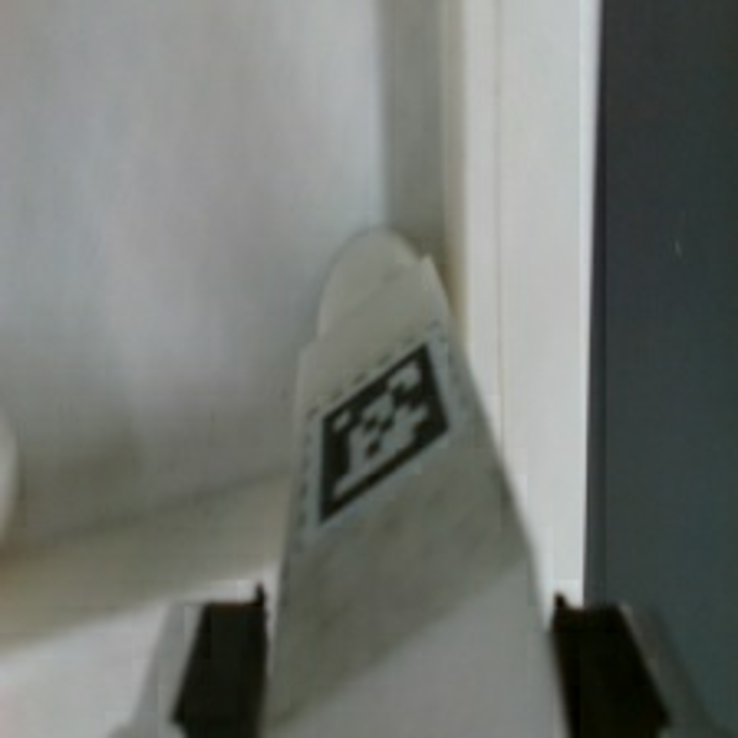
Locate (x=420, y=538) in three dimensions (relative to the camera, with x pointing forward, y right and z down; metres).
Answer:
(0.065, 0.006, 0.012)

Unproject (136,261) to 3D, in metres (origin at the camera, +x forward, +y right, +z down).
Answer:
(0.131, -0.059, -0.014)

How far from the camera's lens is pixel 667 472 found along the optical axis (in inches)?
6.44

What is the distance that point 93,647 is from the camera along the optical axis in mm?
124

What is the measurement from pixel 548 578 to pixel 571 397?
28 mm

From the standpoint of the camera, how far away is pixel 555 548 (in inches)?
5.15

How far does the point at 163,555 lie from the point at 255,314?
42 millimetres

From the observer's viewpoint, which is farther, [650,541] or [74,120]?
[650,541]

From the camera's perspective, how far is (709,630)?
17.8 centimetres

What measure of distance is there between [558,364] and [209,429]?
90 mm

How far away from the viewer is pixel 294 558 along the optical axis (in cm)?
7.4

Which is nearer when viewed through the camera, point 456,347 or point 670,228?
point 456,347

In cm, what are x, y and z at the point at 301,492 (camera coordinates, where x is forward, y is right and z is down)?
(8.4, -1.2, 1.2)

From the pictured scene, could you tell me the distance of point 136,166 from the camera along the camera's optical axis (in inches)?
4.96

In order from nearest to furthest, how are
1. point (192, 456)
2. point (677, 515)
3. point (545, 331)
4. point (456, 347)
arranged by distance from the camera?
point (456, 347) < point (545, 331) < point (192, 456) < point (677, 515)

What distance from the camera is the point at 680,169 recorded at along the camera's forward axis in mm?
144

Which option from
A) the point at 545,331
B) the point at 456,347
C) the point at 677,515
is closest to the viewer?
the point at 456,347

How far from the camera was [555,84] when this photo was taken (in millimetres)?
107

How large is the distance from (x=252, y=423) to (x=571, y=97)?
0.091m

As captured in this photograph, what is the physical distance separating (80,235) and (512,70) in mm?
104

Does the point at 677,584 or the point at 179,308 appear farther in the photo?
the point at 677,584

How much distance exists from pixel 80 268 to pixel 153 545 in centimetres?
4.3

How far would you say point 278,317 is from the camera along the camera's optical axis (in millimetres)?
137
